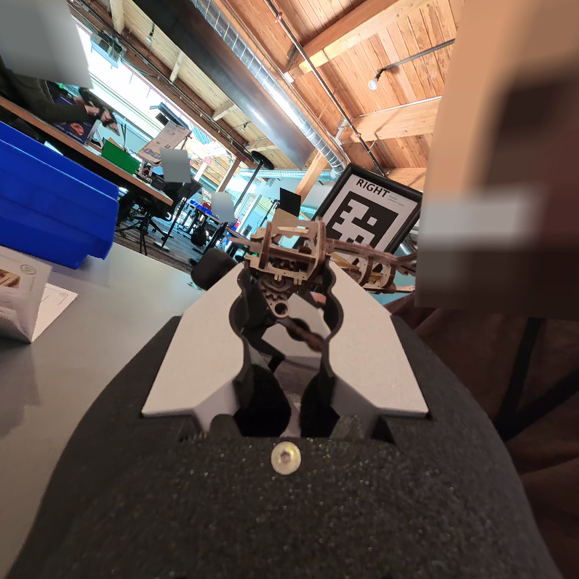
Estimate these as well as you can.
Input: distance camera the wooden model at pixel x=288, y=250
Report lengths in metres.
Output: 0.14m from the camera.
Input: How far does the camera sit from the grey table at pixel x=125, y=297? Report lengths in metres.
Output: Looks like 0.31m.
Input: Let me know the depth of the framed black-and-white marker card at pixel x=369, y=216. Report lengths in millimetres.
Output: That's 648mm.
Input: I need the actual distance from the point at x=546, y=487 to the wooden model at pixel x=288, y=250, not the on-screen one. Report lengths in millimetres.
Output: Just about 332mm.
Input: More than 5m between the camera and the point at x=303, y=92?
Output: No
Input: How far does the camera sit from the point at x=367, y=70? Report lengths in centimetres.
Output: Close to 316cm.
